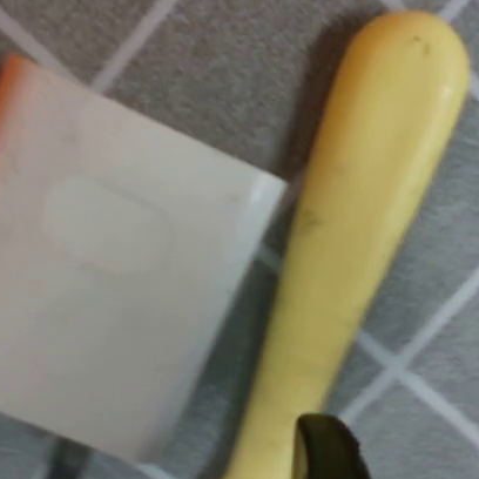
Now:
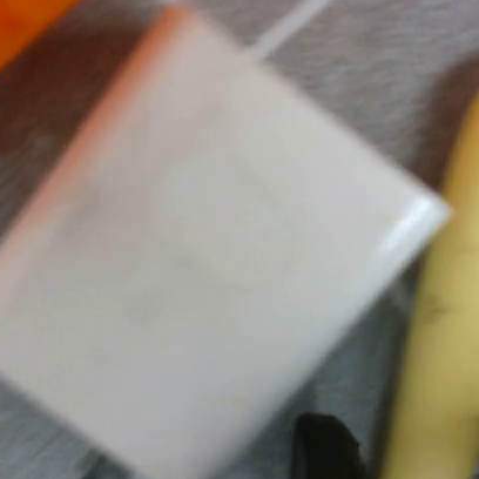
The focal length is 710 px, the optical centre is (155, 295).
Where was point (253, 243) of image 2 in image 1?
[129, 243]
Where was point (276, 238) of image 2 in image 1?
[148, 236]
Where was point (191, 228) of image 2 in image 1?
[75, 240]
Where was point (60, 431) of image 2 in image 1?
[7, 427]
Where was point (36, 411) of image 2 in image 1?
out of view
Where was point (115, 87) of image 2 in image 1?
out of view
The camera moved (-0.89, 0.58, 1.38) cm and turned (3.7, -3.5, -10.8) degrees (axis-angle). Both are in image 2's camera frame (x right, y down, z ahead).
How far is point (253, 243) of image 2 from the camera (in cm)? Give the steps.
In image 1: (129, 243)
Lens distortion: small
Without the rotation = (129, 243) rotated by (-3.7, 3.5, 10.8) degrees = (178, 289)
Shift in x = 178 - 253 = -75 px
Pixels from centre = 178 - 155 = 23 px
Depth = (focal length · move right - pixels from centre · move ahead) / shift = (710 · (-0.89) - 23 · 1.38) / (-75) = (-631.9 - 31.74) / (-75) = -663.64 / (-75) = 8.8 cm
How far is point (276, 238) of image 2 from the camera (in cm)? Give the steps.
In image 1: (148, 236)
Lens distortion: small
Without the rotation = (148, 236) rotated by (-3.7, 3.5, 10.8) degrees = (198, 285)
Shift in x = 198 - 276 = -78 px
Pixels from centre = 198 - 155 = 43 px
Depth = (focal length · move right - pixels from centre · move ahead) / shift = (710 · (-0.89) - 43 · 1.38) / (-78) = (-631.9 - 59.34) / (-78) = -691.24 / (-78) = 8.9 cm
